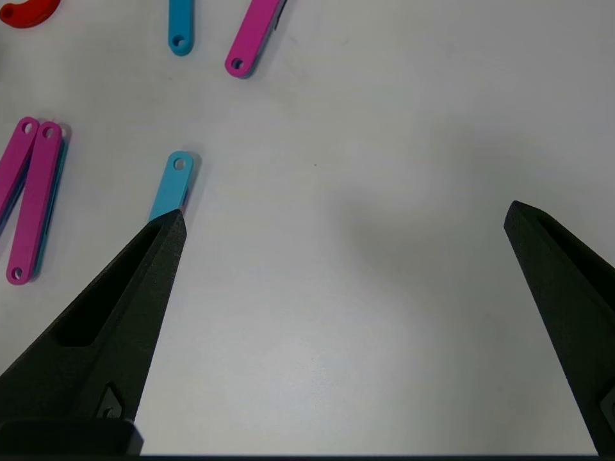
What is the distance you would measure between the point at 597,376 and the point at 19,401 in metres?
0.106

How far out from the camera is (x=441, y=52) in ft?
0.986

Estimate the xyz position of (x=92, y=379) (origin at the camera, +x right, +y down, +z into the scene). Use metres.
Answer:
(-0.037, 0.025, 0.071)

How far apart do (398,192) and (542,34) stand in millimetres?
151

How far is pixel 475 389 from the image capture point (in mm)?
264

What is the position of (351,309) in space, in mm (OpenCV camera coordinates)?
(30, 54, 285)

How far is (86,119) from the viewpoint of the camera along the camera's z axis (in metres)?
0.340

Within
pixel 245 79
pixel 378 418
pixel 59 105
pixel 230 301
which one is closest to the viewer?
pixel 378 418

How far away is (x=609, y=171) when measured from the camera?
0.892 ft

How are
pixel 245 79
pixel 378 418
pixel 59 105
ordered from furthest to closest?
pixel 59 105 > pixel 245 79 > pixel 378 418

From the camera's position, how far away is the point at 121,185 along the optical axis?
0.327 meters

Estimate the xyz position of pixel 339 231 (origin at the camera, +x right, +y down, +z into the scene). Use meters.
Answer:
(0.022, 0.001, 0.294)

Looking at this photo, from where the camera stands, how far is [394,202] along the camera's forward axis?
0.953 feet

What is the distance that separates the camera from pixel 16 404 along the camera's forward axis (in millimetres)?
65

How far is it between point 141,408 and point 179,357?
0.150 feet

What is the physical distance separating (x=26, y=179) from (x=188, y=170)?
14.4 centimetres

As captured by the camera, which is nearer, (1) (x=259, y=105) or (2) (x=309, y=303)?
(2) (x=309, y=303)

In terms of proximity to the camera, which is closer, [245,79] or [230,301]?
[230,301]

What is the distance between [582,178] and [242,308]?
24.8 cm

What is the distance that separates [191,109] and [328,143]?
0.112m

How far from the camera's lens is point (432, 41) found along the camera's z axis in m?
0.302

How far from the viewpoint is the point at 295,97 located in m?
0.313

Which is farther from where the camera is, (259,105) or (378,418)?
(259,105)
